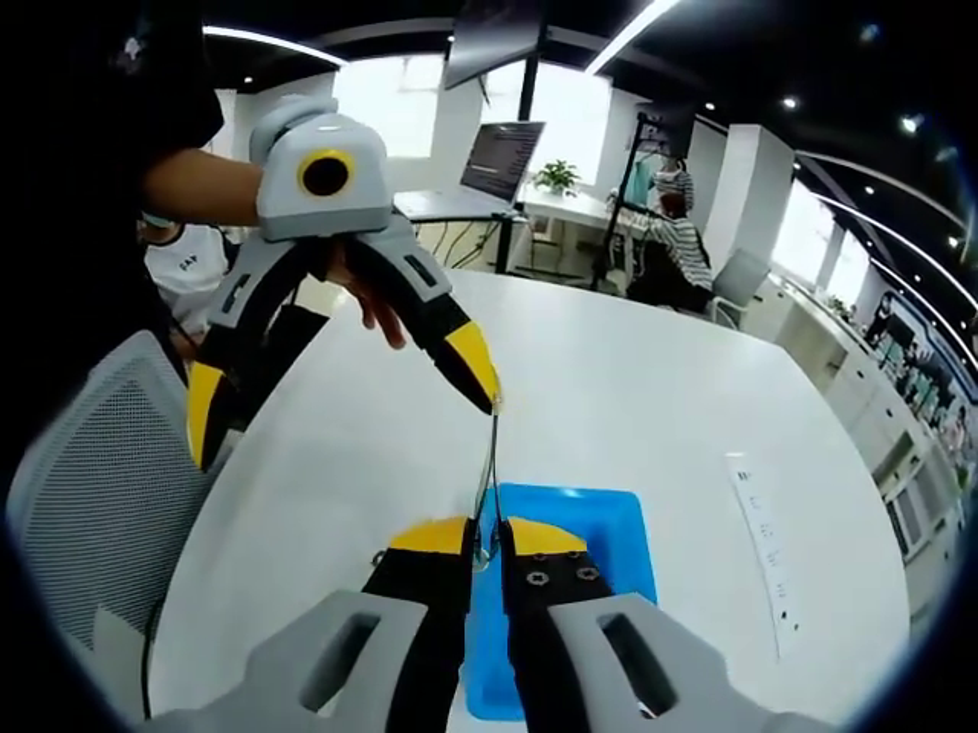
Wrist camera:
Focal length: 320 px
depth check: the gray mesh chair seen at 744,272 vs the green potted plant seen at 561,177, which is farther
the green potted plant
